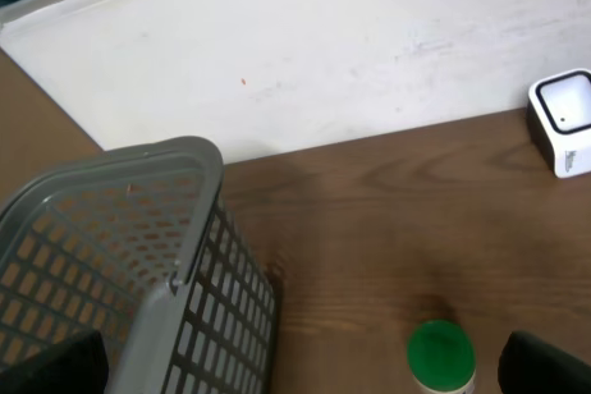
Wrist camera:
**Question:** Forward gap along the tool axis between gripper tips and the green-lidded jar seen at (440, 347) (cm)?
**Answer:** 24.1 centimetres.

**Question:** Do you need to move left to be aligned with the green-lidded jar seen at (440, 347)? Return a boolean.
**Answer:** False

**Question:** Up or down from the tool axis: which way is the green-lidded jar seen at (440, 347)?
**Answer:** Down.

